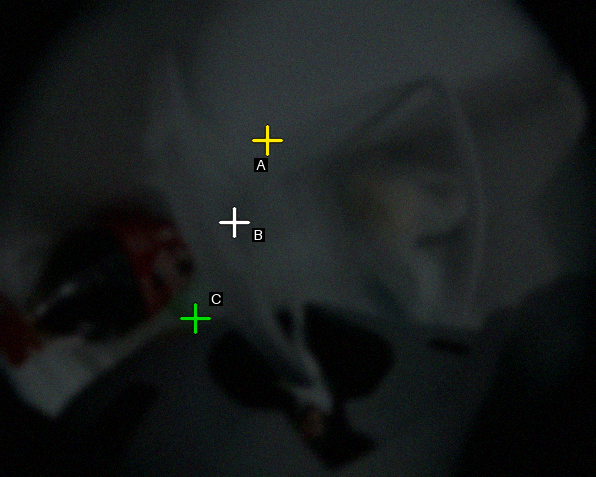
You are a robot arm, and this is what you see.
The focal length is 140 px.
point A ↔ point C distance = 27 centimetres.
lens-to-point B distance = 30 centimetres.
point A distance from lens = 12 centimetres.
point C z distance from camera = 18 centimetres.
